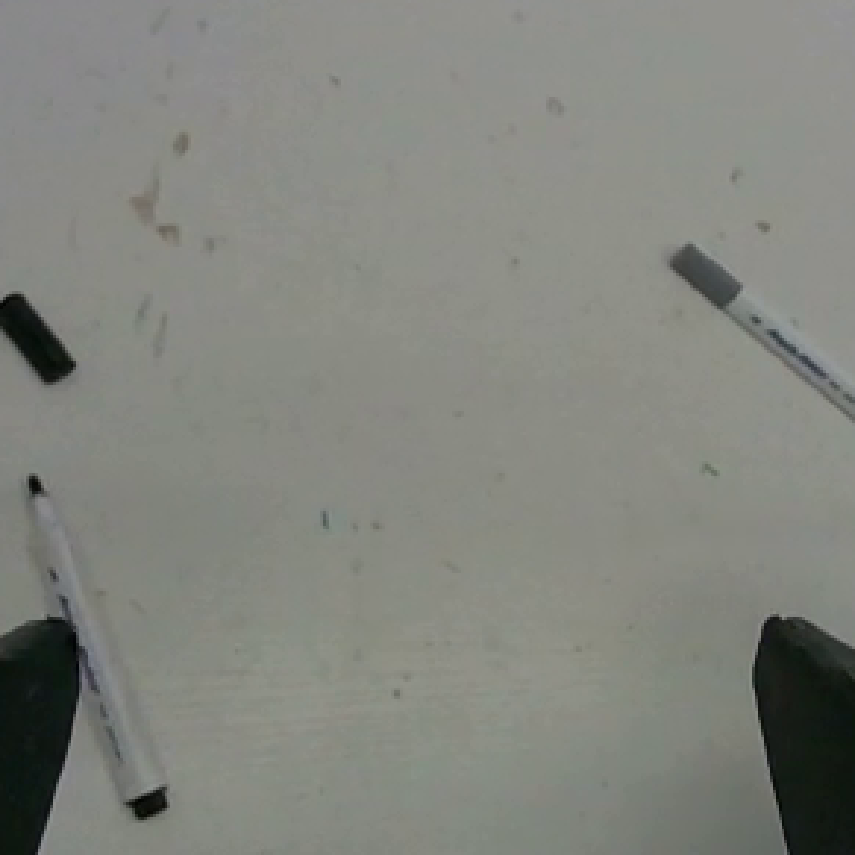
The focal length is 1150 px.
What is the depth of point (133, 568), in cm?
37.0
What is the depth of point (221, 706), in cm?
36.6
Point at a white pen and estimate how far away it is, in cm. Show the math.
Position in the image: (139, 783)
Edges: (37, 478), (151, 815)
Apparent span = √((151 − 37)² + (815 − 478)²) = 356 px
Real span ≈ 11.1 cm
Distance from the camera = focal length × real span / apparent span = 1150 × 11.1 / 356 = 35.9 cm
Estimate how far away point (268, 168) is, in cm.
43.5
